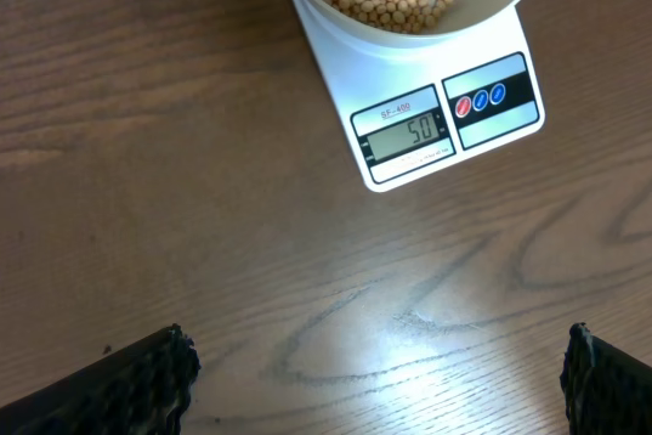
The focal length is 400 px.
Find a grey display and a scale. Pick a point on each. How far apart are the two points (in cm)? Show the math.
Grey display: at (413, 131), depth ≈ 29.2 cm
Scale: at (437, 101), depth ≈ 29.1 cm
Offset in the image plane ≈ 2.9 cm
Depth offset = 29.2 - 29.1 = 0.1 cm
Total distance = √(offset in the image plane² + depth offset²) = √(2.9² + 0.1²) = 2.9 cm
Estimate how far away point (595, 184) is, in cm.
33.2
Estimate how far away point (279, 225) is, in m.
0.304
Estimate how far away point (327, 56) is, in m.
0.277
